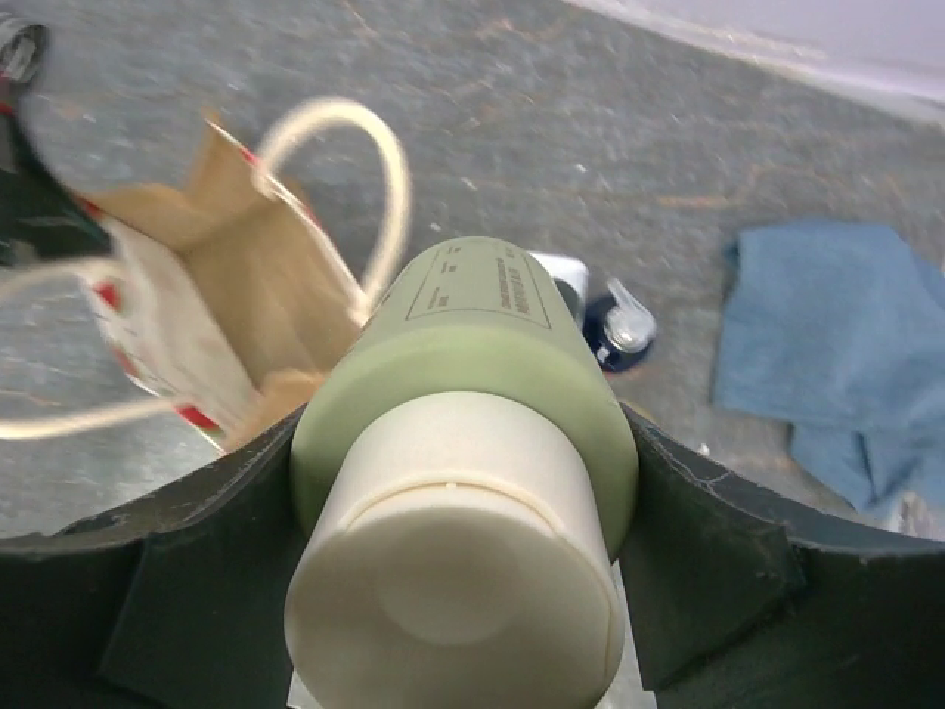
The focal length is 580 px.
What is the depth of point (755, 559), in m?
0.070
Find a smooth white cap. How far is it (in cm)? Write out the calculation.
Position in the image: (451, 587)
Edges: (306, 550), (604, 550)
Span in the image = 604 - 306 = 298 px
Actual span ~ 4.0 cm
Depth = focal length * actual span / span in the image = 580 * 4.0 / 298 = 7.8 cm
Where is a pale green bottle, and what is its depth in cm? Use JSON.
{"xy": [464, 451], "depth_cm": 8.1}
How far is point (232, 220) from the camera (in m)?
0.441
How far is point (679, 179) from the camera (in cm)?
55.7
